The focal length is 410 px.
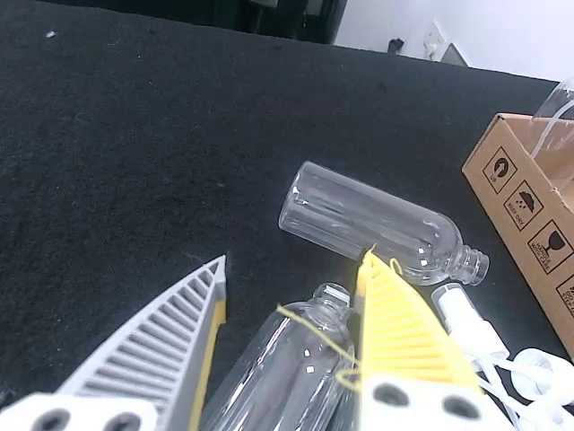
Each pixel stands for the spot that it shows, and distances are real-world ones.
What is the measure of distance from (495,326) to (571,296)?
0.044 meters

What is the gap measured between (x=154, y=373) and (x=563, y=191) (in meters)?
0.340

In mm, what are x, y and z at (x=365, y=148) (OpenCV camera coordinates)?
(72, -50, 326)

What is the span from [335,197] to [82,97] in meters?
0.213

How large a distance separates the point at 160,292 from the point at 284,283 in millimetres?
67

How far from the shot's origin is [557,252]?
9.34 inches

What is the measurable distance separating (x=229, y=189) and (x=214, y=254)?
0.054m

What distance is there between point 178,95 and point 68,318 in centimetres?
20.0

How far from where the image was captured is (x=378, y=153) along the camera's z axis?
0.324 m

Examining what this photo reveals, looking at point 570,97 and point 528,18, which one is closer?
point 570,97

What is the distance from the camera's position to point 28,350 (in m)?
0.182

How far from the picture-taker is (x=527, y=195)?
26.0 cm

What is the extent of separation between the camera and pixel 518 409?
18.7cm

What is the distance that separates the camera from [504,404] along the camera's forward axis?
19.1 cm

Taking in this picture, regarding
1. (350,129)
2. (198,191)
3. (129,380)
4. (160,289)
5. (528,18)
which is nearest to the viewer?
(129,380)

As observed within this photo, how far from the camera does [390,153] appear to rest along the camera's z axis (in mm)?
327

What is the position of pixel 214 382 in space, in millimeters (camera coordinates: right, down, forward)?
(-28, 77, 185)

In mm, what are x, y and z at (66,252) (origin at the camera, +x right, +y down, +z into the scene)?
(-111, 22, 218)

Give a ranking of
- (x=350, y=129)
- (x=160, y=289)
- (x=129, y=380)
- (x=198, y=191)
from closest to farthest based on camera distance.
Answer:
(x=129, y=380) → (x=160, y=289) → (x=198, y=191) → (x=350, y=129)

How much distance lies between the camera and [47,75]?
32.1 cm

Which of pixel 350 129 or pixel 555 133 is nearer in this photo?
pixel 555 133

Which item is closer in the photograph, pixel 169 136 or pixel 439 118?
pixel 169 136

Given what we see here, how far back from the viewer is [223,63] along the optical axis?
1.239 ft
